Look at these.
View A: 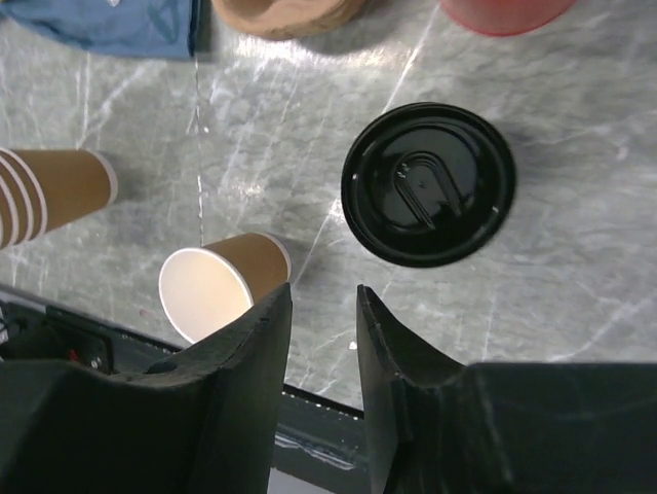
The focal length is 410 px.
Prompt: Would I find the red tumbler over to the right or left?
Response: Right.

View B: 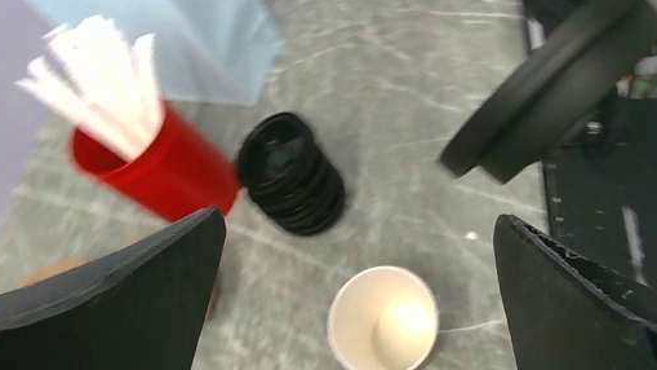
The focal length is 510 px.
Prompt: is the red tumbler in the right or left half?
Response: Left.

